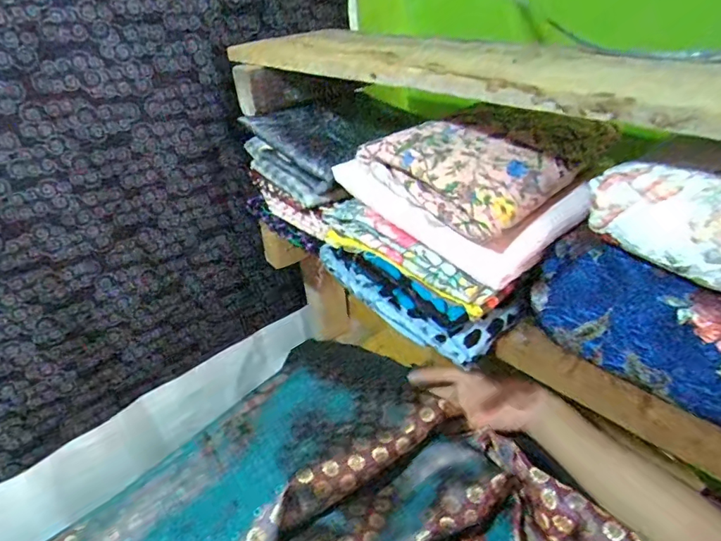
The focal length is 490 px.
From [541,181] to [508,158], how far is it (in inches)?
1.36

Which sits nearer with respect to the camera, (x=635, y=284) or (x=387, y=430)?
(x=635, y=284)

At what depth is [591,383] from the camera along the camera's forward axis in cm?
39.2

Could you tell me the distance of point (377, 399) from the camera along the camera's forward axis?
1.785 feet

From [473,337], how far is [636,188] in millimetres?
171

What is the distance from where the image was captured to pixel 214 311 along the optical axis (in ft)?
2.590

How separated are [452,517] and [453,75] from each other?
36.7 cm

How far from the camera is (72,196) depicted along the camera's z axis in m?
0.586

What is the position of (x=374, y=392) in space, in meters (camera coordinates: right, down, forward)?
(0.017, 0.139, 0.564)

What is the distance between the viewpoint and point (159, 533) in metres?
0.504

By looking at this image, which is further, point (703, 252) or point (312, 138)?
point (312, 138)

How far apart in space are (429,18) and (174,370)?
64.0 centimetres

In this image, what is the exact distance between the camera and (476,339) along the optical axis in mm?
425

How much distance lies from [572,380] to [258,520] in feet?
0.958

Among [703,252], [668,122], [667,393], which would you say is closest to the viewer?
[668,122]

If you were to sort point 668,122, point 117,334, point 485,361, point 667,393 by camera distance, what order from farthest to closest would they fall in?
point 117,334, point 485,361, point 667,393, point 668,122

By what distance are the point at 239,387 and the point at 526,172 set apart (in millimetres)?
652

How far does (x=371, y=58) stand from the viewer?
0.470 m

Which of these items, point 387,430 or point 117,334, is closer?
point 387,430

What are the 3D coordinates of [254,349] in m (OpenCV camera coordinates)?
(-0.189, 0.140, 0.880)

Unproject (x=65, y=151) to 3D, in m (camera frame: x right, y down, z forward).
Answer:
(-0.340, -0.137, 0.567)

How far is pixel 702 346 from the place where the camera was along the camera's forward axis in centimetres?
33.1

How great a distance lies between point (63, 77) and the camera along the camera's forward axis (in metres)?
0.541
